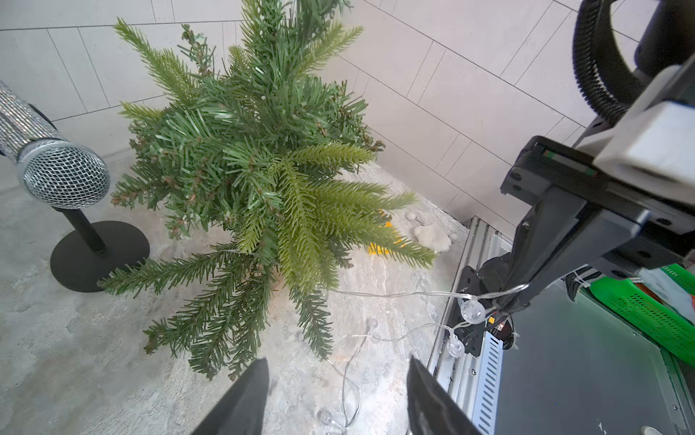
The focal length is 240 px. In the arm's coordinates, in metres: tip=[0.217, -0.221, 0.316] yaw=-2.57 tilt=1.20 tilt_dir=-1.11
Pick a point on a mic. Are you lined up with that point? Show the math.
Mic: pixel (61, 171)
Spot straight below the gripper: (273, 428)
Gap right in the picture ≈ -0.200 m
Gap up in the picture ≈ 0.127 m
Picture right, in the arm's axes = (cos(yaw), sin(yaw)) = (cos(-2.57), sin(-2.57)) = (-0.841, -0.541)
Picture up, in the arm's axes = (-sin(yaw), cos(yaw)) = (0.541, -0.841)
Move = gap right * picture right + gap up * picture up = -0.200 * (-0.841, -0.541) + 0.127 * (0.541, -0.841) = (0.237, 0.001) m
Target = tip + move = (0.217, -0.221) + (0.237, 0.001) = (0.454, -0.220) m
Distance to move = sqrt(0.237^2 + 0.001^2) = 0.237 m
Lined up (within 0.02 m)? 0.237 >= 0.02, so no
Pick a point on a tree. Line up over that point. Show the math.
Tree: pixel (257, 135)
Spot straight below the gripper: (273, 428)
Gap right in the picture ≈ -0.064 m
Gap up in the picture ≈ 0.157 m
Picture right, in the arm's axes = (cos(yaw), sin(yaw)) = (cos(-2.57), sin(-2.57)) = (-0.841, -0.541)
Picture up, in the arm's axes = (-sin(yaw), cos(yaw)) = (0.541, -0.841)
Move = gap right * picture right + gap up * picture up = -0.064 * (-0.841, -0.541) + 0.157 * (0.541, -0.841) = (0.139, -0.097) m
Target = tip + move = (0.217, -0.221) + (0.139, -0.097) = (0.356, -0.318) m
Distance to move = sqrt(0.139^2 + (-0.097)^2) = 0.169 m
Lined up before the move (within 0.02 m)? 0.169 >= 0.02, so no
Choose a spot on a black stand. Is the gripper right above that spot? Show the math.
Black stand: pixel (105, 247)
Spot straight below the gripper: (273, 428)
Gap right in the picture ≈ -0.288 m
Gap up in the picture ≈ 0.199 m
Picture right, in the arm's axes = (cos(yaw), sin(yaw)) = (cos(-2.57), sin(-2.57)) = (-0.841, -0.541)
Picture up, in the arm's axes = (-sin(yaw), cos(yaw)) = (0.541, -0.841)
Move = gap right * picture right + gap up * picture up = -0.288 * (-0.841, -0.541) + 0.199 * (0.541, -0.841) = (0.350, -0.012) m
Target = tip + move = (0.217, -0.221) + (0.350, -0.012) = (0.567, -0.233) m
Distance to move = sqrt(0.350^2 + (-0.012)^2) = 0.350 m
Lined up (within 0.02 m)? 0.350 >= 0.02, so no
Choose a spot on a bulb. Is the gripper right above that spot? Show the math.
Bulb: pixel (454, 346)
Spot straight below the gripper: (273, 428)
Gap right in the picture ≈ 0.303 m
Gap up in the picture ≈ 0.113 m
Picture right, in the arm's axes = (cos(yaw), sin(yaw)) = (cos(-2.57), sin(-2.57)) = (-0.841, -0.541)
Picture up, in the arm's axes = (-sin(yaw), cos(yaw)) = (0.541, -0.841)
Move = gap right * picture right + gap up * picture up = 0.303 * (-0.841, -0.541) + 0.113 * (0.541, -0.841) = (-0.194, -0.259) m
Target = tip + move = (0.217, -0.221) + (-0.194, -0.259) = (0.023, -0.480) m
Distance to move = sqrt((-0.194)^2 + (-0.259)^2) = 0.324 m
Lined up (within 0.02 m)? 0.324 >= 0.02, so no
